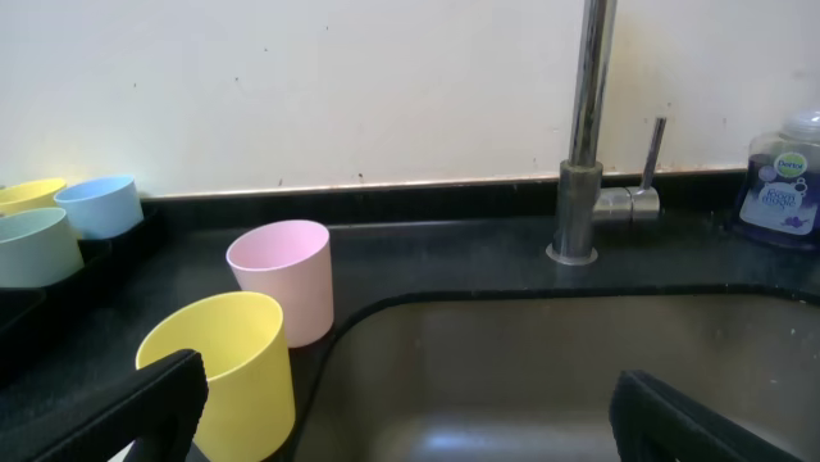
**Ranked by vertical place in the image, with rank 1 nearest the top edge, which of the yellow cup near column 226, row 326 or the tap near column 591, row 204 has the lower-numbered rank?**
The tap

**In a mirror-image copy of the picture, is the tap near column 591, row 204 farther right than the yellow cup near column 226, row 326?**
No

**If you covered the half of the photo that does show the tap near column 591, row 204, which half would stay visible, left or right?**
Left

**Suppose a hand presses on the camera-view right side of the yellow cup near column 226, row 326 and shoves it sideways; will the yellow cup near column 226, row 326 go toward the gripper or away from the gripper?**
Away from the gripper

